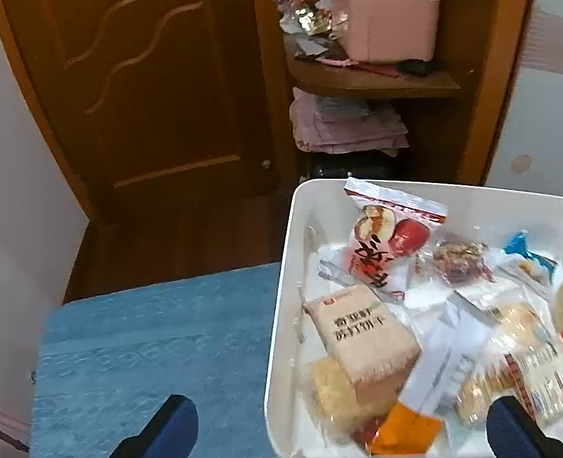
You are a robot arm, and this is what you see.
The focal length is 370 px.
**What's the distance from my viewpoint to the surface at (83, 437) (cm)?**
Around 27.8 centimetres

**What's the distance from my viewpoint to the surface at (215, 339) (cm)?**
Around 33.6 centimetres

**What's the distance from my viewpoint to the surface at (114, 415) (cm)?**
Around 29.2 centimetres

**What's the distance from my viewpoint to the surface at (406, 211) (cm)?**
Around 30.3 centimetres

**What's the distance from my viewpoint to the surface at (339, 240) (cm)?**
Around 38.6 centimetres

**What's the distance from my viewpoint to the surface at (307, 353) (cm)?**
Around 30.9 centimetres

